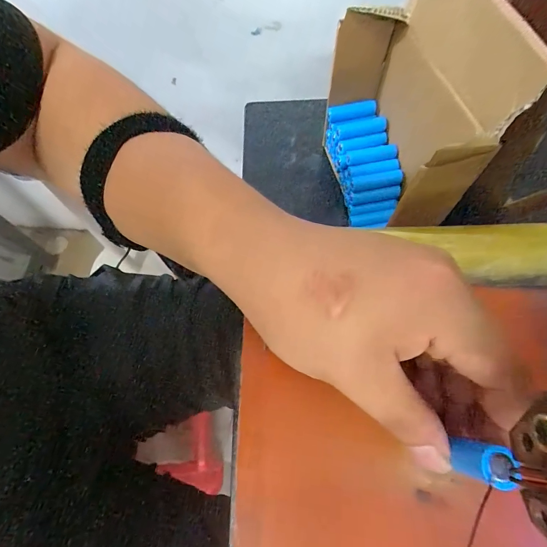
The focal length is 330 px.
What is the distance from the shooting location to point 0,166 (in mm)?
243

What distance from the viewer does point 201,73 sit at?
713mm

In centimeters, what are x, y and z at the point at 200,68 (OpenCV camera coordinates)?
(-15.2, -42.9, 70.2)

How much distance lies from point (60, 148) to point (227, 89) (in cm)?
54.3

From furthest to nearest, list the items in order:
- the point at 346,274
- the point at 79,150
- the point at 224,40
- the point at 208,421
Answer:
the point at 208,421, the point at 224,40, the point at 79,150, the point at 346,274

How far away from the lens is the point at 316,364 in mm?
137

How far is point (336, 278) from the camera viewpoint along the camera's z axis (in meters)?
0.121

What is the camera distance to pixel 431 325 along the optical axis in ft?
0.372

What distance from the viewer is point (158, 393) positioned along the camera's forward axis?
430 mm

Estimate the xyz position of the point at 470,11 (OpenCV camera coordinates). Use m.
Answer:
(0.135, -0.180, 0.228)

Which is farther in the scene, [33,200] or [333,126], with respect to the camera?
[33,200]

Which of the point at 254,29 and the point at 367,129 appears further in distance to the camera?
the point at 254,29

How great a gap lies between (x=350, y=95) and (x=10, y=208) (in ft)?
3.591

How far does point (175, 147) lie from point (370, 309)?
0.149 meters

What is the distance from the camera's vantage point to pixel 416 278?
110 millimetres

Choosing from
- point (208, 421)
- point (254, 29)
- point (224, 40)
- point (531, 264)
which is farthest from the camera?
point (208, 421)

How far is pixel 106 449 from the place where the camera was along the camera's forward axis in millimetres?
399

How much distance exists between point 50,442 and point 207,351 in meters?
0.194

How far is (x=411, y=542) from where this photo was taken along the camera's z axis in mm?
150

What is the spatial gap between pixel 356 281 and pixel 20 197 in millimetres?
1181

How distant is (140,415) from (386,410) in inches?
15.01

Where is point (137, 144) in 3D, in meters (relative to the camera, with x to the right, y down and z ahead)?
(-0.079, -0.075, 0.194)

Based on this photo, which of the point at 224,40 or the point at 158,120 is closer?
the point at 158,120
